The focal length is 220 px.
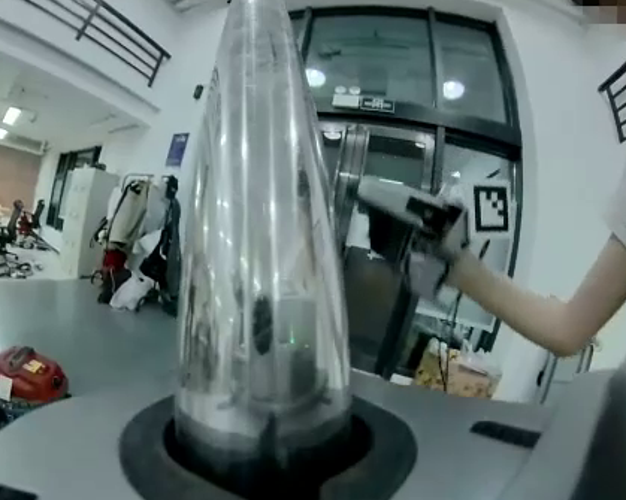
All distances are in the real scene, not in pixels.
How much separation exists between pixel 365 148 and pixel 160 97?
3031mm

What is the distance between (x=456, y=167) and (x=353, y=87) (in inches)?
54.48

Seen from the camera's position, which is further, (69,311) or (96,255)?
(96,255)

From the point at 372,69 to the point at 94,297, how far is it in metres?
4.411

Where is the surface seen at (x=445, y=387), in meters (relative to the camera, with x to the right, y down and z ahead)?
(1.114, 1.080, 1.612)

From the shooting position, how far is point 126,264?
2.417m

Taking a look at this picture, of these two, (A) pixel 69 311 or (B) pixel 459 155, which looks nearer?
(A) pixel 69 311

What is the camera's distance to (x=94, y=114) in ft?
6.957

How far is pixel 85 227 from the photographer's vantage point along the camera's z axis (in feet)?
7.301

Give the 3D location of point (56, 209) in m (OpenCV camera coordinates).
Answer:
(-6.787, -1.148, 3.624)

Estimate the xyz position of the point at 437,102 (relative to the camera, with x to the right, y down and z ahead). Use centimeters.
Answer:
(150.3, -167.3, 229.9)

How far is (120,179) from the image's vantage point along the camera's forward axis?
2618 mm

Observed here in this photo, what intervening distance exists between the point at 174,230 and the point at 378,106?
2.606 m

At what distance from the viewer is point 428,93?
91.25 inches

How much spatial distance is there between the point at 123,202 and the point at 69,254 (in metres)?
1.649

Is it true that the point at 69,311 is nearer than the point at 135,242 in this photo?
Yes

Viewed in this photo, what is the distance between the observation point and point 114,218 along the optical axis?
1.988m

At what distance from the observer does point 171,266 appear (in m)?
2.159

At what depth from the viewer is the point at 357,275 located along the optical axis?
7.536 feet

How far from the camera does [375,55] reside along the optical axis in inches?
95.73

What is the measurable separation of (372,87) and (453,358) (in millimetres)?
2938
